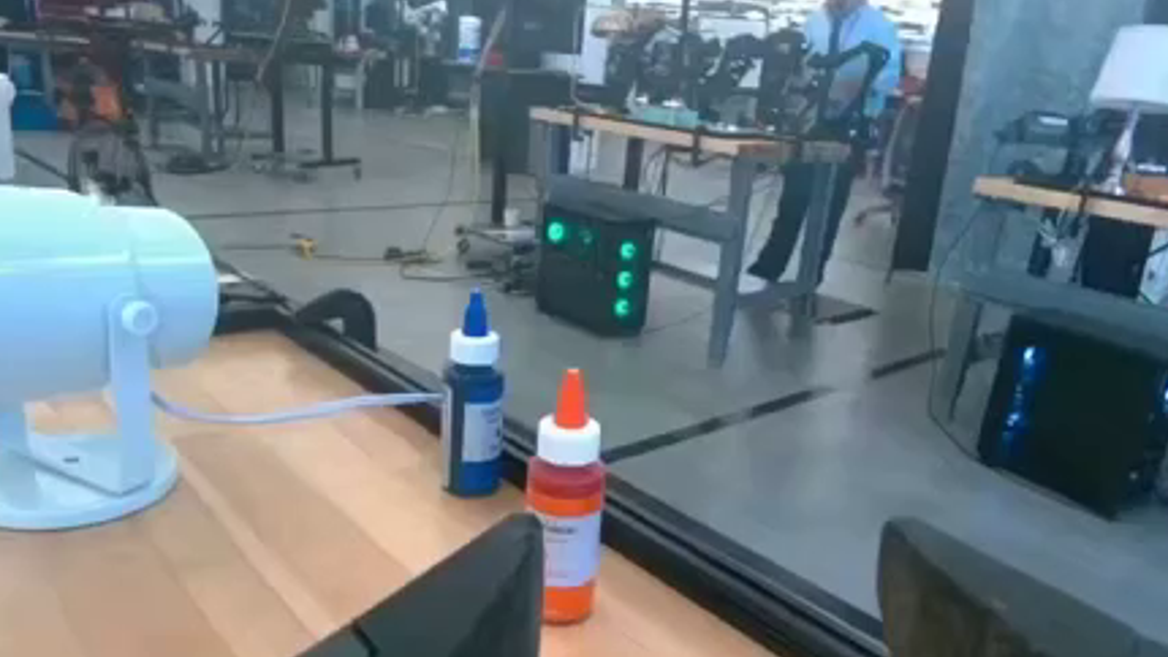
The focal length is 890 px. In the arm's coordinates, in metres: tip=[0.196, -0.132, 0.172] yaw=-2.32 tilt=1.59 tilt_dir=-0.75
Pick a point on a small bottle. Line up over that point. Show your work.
Small bottle: pixel (563, 473)
Going straight down, the gripper lands: below the image
Error right in the image ~ -0.028 m
Error up in the image ~ 0.271 m
Image right, in the arm's axes = (cos(yaw), sin(yaw)) = (cos(-2.32), sin(-2.32)) = (-0.681, -0.732)
Image up, in the arm's axes = (-sin(yaw), cos(yaw)) = (0.732, -0.681)
Move = error right * image right + error up * image up = -0.028 * (-0.681, -0.732) + 0.271 * (0.732, -0.681) = (0.217, -0.164) m
Target = tip + move = (0.196, -0.132) + (0.217, -0.164) = (0.413, -0.296) m
Length of the move = sqrt(0.217**2 + (-0.164)**2) = 0.272 m
Lined up before the move (within 0.02 m)? 0.272 >= 0.02, so no
